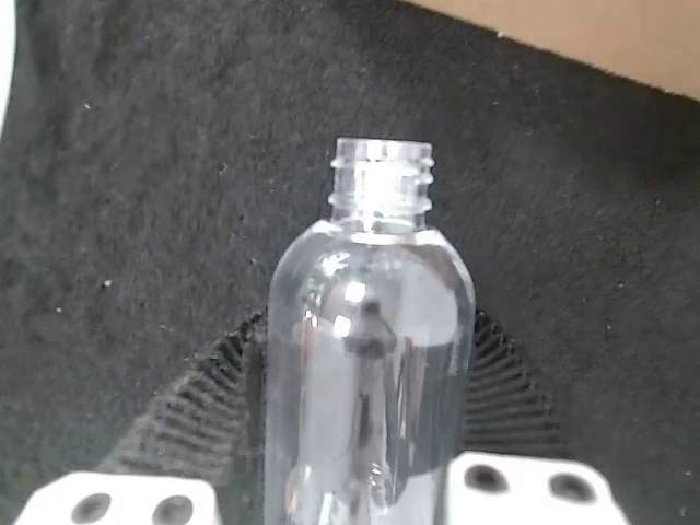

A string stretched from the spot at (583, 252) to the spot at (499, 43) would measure 6 cm.
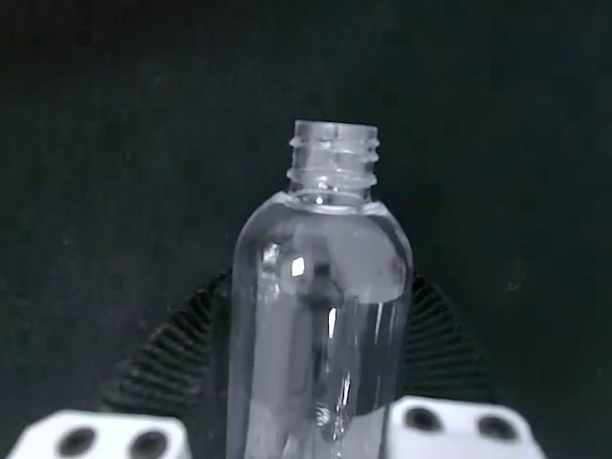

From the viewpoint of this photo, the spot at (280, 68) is 14 cm away.
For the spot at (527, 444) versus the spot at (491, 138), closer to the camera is the spot at (527, 444).
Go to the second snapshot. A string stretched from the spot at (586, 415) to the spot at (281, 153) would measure 15 cm.
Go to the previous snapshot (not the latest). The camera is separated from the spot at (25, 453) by 14 cm.
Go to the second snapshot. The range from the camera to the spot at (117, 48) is 14 cm.
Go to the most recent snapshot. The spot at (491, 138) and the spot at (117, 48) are 13 cm apart.
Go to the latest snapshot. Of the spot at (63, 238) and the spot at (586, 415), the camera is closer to the spot at (63, 238).
